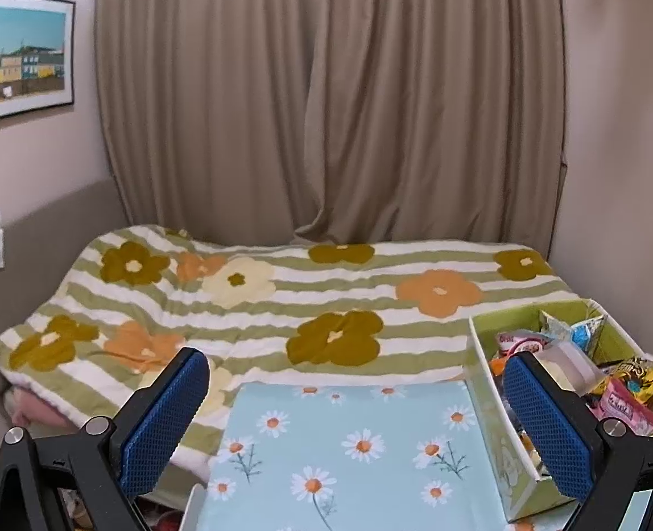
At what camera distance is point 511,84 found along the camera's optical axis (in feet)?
4.194

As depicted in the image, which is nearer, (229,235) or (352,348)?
(352,348)

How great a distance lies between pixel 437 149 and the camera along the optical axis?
145.2 cm

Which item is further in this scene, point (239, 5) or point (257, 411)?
point (239, 5)

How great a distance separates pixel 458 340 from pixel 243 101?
1295 millimetres

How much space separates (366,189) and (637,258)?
1155 mm

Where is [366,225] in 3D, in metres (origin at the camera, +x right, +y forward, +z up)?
(0.188, 1.640, 0.191)

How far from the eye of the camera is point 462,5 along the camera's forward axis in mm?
1117

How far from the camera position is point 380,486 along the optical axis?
398 mm

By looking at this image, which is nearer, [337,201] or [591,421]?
[591,421]

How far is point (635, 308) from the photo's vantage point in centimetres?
85.1

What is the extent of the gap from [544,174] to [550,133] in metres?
0.199

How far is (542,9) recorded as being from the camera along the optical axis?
1.040 meters

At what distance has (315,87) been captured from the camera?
1.268 metres

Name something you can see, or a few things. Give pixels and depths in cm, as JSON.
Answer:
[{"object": "bare cloth", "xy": [347, 473], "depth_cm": 42.3}]

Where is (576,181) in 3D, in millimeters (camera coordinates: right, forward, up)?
(1080, 1209, 361)

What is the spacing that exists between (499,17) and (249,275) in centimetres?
153.6

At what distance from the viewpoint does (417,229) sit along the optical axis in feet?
5.333
